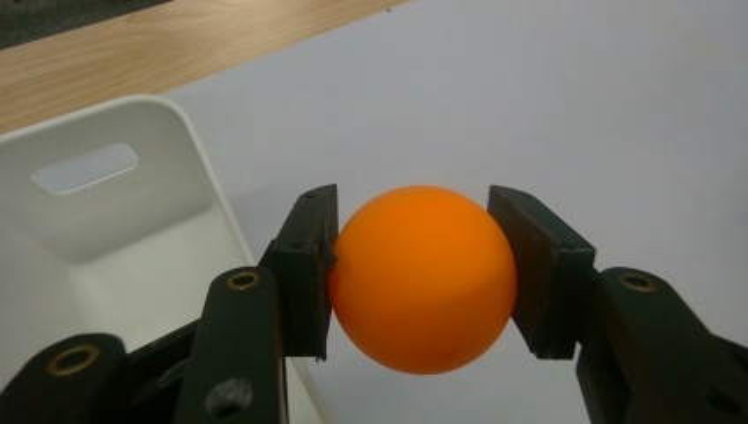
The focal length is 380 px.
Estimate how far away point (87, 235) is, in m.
0.201
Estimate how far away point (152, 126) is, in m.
0.168
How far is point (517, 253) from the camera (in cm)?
9.0
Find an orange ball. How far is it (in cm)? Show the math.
Position in the image: (424, 274)
Edge pixels: (335, 264), (514, 296)
Apparent size = √((514 − 335)² + (296 − 264)²) = 182 px
True size ≈ 4.1 cm
Distance = focal length × true size ÷ apparent size = 380 × 4.1 ÷ 182 = 8.6 cm
